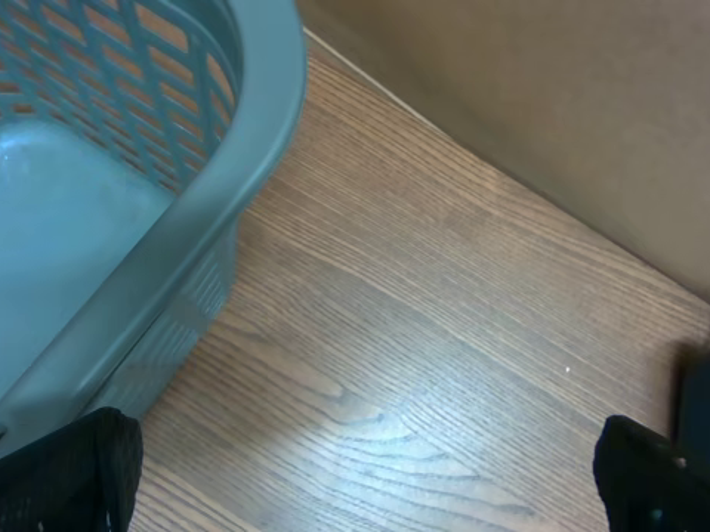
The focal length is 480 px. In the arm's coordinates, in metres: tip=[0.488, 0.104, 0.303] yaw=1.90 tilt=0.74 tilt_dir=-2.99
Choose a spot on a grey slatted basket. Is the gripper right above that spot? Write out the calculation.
Grey slatted basket: pixel (22, 58)
Spot straight below the gripper: (298, 409)
Gap right in the image ≈ -0.193 m
Gap up in the image ≈ 0.216 m
Image right, in the arm's axes = (cos(yaw), sin(yaw)) = (cos(1.90), sin(1.90)) = (-0.323, 0.946)
Image up, in the arm's axes = (-sin(yaw), cos(yaw)) = (-0.946, -0.323)
Move = gap right * image right + gap up * image up = -0.193 * (-0.323, 0.946) + 0.216 * (-0.946, -0.323) = (-0.142, -0.252) m
Target = tip + move = (0.488, 0.104) + (-0.142, -0.252) = (0.346, -0.148) m
Length of the move = sqrt((-0.142)^2 + (-0.252)^2) = 0.289 m
Lined up (within 0.02 m)? 0.289 >= 0.02, so no
